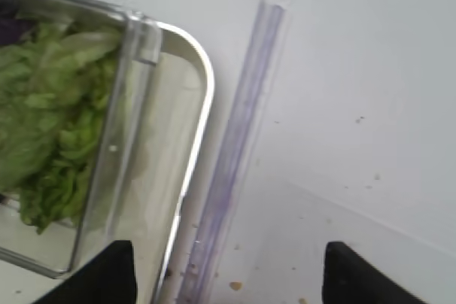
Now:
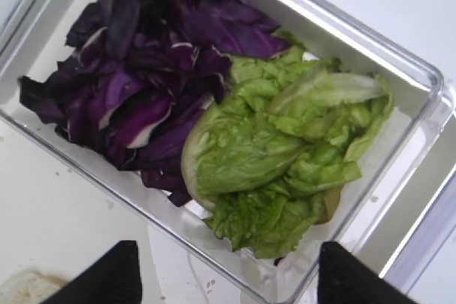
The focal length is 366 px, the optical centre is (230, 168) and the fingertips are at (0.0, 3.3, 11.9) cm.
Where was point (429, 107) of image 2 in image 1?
[125, 44]
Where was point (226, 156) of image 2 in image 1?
[7, 146]
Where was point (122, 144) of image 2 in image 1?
out of view
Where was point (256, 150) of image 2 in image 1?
[30, 133]
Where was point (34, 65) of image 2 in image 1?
out of view
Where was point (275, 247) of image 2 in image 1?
[79, 217]
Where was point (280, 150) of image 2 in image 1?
[52, 126]
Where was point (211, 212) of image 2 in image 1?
[20, 202]
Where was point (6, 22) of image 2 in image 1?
out of view
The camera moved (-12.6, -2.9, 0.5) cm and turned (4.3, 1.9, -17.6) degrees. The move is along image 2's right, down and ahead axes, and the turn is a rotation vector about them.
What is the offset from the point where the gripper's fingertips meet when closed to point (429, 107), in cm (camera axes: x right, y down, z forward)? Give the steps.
Same point in image 1: (125, 44)
Lens distortion: small
Without the rotation = (125, 44) rotated by (-4.3, -1.9, 17.6) degrees = (152, 46)
Disparity in x = 152 - 429 = -277 px
Pixels from centre = 152 - 230 = -78 px
Depth = (focal length * move right - pixels from centre * move ahead) / disparity = (366 * (-12.6) - (-78) * 0.5) / (-277) = (-4611.6 - (-39)) / (-277) = -4572.6 / (-277) = 16.5 cm
Right of the camera = (x - centre x) * depth / focal length = (429 - 230) * 16.5 / 366 = 9.0 cm
Down from the camera = (y - centre y) * depth / focal length = (107 - 168) * 16.5 / 366 = -2.8 cm
From the fingertips = (right, down, depth) - fingertips = (9.0, -2.8, 16.5) - (0.0, 3.3, 11.9) = (9.0, -6.1, 4.6) cm
Would closing now pinch that exact spot? no
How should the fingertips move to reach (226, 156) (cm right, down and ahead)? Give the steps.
Same point in image 1: (7, 146)
Lens distortion: small
Without the rotation = (7, 146) rotated by (-4.3, -1.9, 17.6) degrees = (5, 104)
Disparity in x = 5 - 226 = -221 px
Pixels from centre = 5 - 230 = -225 px
Depth = (focal length * move right - pixels from centre * move ahead) / disparity = (366 * (-12.6) - (-225) * 0.5) / (-221) = (-4611.6 - (-112.5)) / (-221) = -4499.1 / (-221) = 20.4 cm
Right of the camera = (x - centre x) * depth / focal length = (226 - 230) * 20.4 / 366 = -0.2 cm
Down from the camera = (y - centre y) * depth / focal length = (156 - 168) * 20.4 / 366 = -0.7 cm
From the fingertips = (right, down, depth) - fingertips = (-0.2, -0.7, 20.4) - (0.0, 3.3, 11.9) = (-0.2, -4.0, 8.5) cm
Would closing now pinch that exact spot? no
